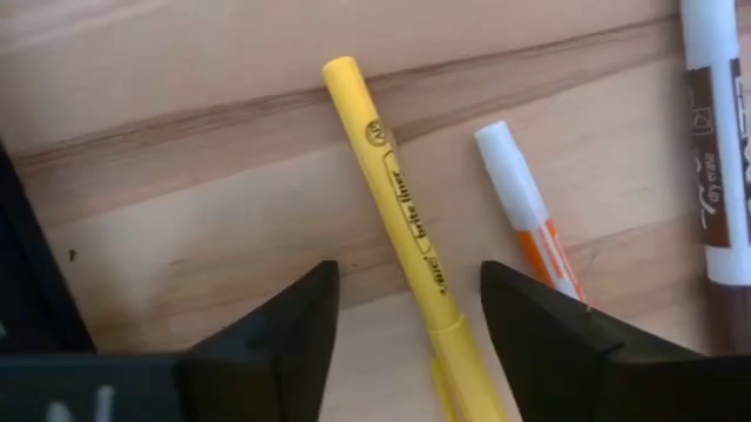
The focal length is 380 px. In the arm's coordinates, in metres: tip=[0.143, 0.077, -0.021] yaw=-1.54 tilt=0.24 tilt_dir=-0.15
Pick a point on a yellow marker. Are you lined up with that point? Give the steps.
Yellow marker: pixel (454, 347)
Going straight down, the gripper lands at: (413, 281)
Gap right in the image ≈ 0.010 m
Gap up in the image ≈ -0.015 m
Image right, in the arm's axes = (cos(yaw), sin(yaw)) = (cos(-1.54), sin(-1.54)) = (0.031, -1.000)
Image up, in the arm's axes = (-sin(yaw), cos(yaw)) = (1.000, 0.031)
Move = gap right × image right + gap up × image up = 0.010 × (0.031, -1.000) + (-0.015) × (1.000, 0.031) = (-0.015, -0.010) m
New position = tip + move = (0.143, 0.077) + (-0.015, -0.010) = (0.128, 0.067) m
Distance to move = √((-0.015)² + (-0.010)²) = 0.018 m
Lined up (within 0.02 m)? 0.018 < 0.02, so yes
